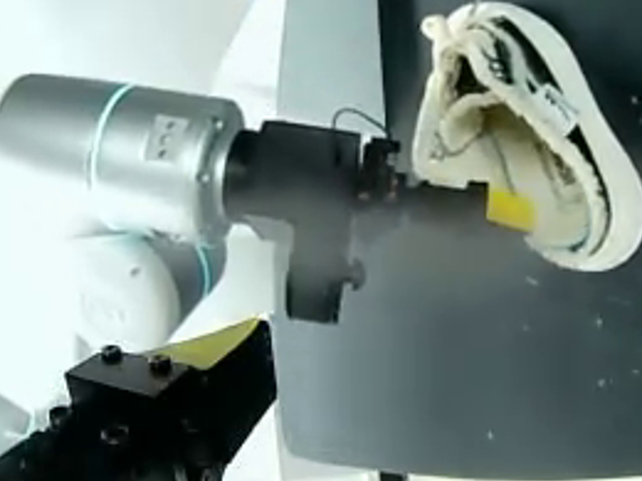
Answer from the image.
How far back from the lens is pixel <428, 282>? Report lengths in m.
0.497 m
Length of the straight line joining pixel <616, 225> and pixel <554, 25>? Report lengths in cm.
19.5 cm
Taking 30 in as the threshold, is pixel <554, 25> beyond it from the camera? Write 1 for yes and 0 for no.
0
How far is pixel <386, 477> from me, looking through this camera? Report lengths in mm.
1740 mm
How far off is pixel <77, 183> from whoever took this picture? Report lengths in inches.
12.3 in
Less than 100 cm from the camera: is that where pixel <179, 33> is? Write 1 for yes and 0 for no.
0
